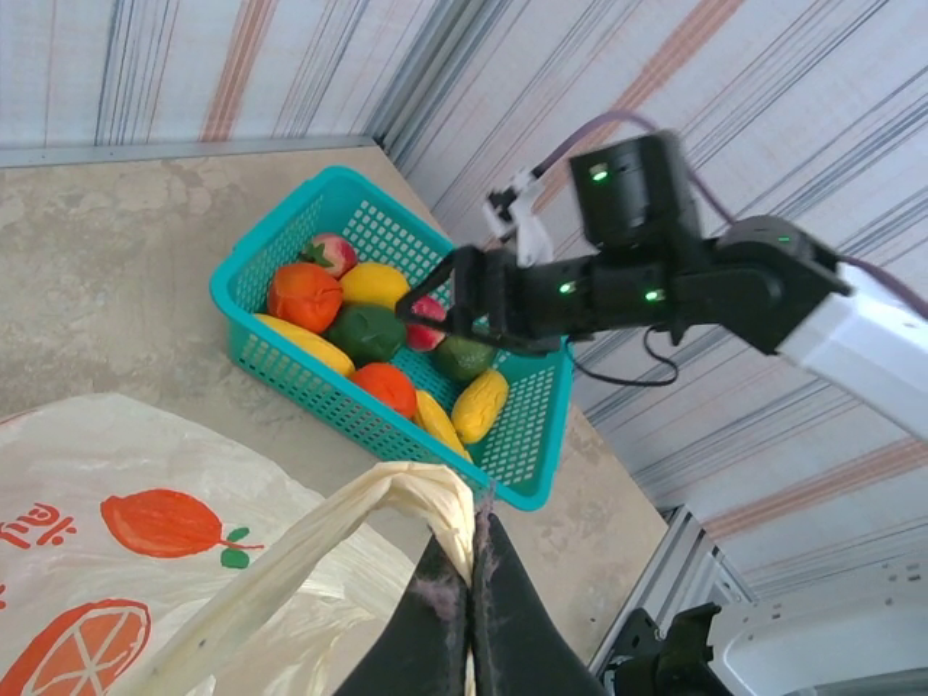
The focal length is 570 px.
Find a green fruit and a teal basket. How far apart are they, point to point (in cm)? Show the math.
Green fruit: at (369, 332), depth ≈ 57.0 cm
Teal basket: at (516, 457), depth ≈ 59.3 cm
Offset across the image ≈ 19.9 cm
Depth offset = 59.3 − 57.0 = 2.3 cm
Straight-line distance = √(offset across the image² + depth offset²) = √(19.9² + 2.3²) = 20.0 cm
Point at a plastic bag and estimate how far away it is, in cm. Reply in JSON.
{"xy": [139, 518], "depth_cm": 30.1}
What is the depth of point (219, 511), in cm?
32.7
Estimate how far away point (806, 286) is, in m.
0.32
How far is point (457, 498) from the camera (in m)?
0.09
